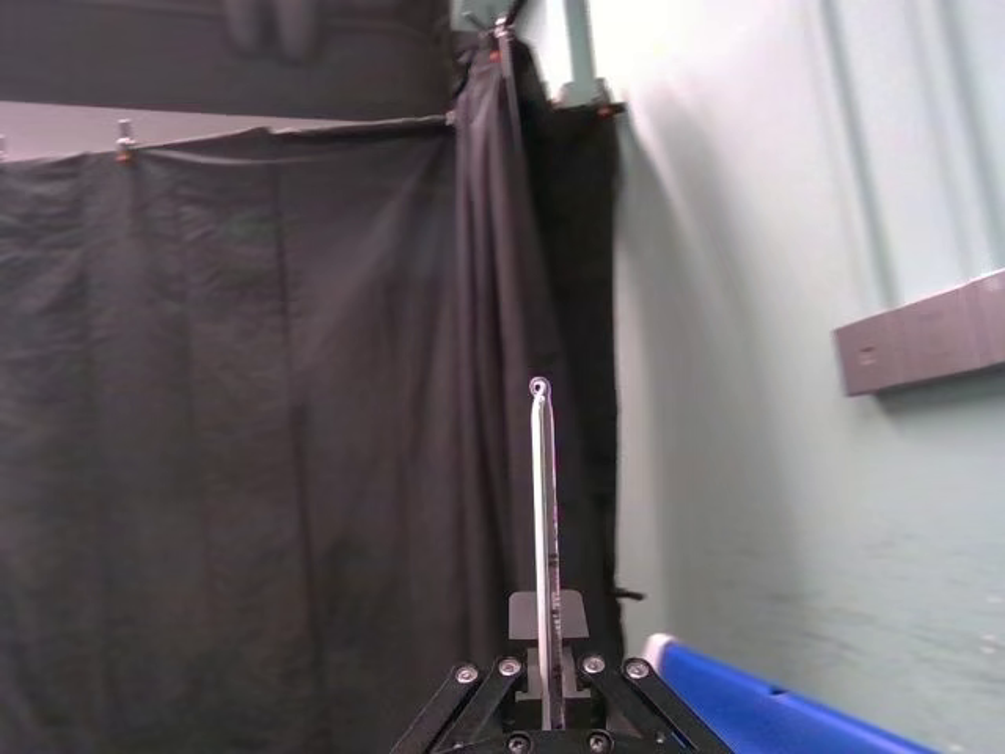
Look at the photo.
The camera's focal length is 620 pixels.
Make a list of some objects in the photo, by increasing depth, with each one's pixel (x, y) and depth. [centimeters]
blue plastic container: [752, 715]; 40.8 cm
metal clip: [501, 29]; 110.3 cm
black curtain: [264, 396]; 119.9 cm

